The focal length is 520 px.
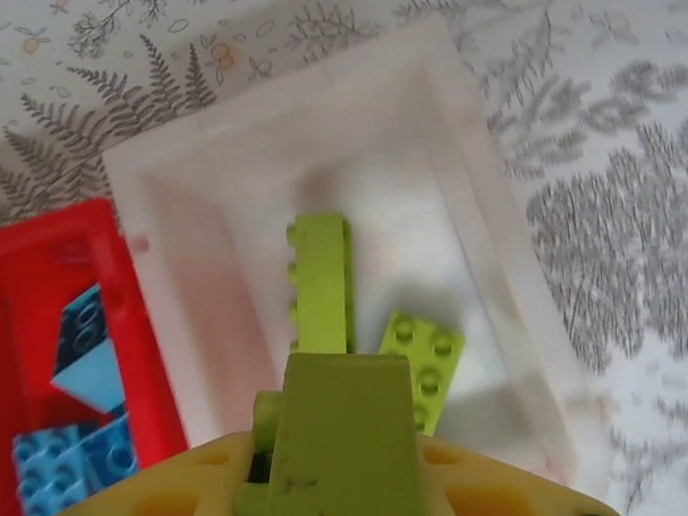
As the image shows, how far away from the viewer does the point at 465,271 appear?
22.8 centimetres

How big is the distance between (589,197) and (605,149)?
2.2 cm

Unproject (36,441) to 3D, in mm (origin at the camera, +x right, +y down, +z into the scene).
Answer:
(-140, 84, 226)

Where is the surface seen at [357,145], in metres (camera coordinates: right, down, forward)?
(0.006, -0.050, 0.232)

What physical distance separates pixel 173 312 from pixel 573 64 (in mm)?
197

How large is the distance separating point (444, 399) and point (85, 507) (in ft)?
0.535

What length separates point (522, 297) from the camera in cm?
15.2

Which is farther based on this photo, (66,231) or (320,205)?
(320,205)

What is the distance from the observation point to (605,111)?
0.226m

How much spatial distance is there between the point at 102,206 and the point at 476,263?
0.151 meters

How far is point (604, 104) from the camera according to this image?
0.226 m

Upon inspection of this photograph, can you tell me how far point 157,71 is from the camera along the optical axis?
0.833ft

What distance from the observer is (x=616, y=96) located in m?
0.226

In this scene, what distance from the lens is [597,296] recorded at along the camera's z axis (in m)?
0.222

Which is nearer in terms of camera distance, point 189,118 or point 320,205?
point 189,118

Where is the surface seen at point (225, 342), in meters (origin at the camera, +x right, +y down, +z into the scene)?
(-0.044, 0.031, 0.190)

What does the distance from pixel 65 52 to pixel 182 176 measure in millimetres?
141

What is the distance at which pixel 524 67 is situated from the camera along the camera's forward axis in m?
0.231

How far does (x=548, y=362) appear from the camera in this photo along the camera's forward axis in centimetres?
15.0

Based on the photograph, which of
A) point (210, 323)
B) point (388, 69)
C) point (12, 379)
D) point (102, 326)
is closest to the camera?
point (388, 69)

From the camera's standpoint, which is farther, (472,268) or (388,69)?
(472,268)

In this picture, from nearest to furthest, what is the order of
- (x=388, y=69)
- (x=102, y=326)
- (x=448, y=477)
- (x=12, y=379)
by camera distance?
1. (x=448, y=477)
2. (x=388, y=69)
3. (x=102, y=326)
4. (x=12, y=379)

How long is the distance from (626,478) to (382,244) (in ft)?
0.463
